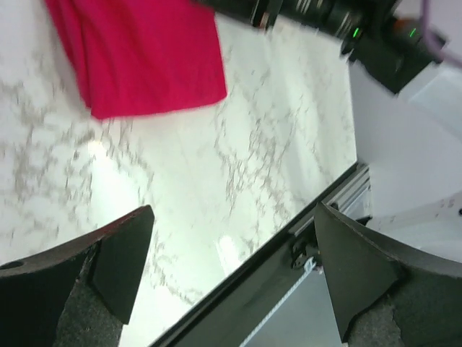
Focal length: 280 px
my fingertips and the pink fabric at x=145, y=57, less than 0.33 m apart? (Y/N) Y
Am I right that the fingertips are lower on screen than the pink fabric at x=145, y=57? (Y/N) Y
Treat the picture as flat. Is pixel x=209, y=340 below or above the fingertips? below
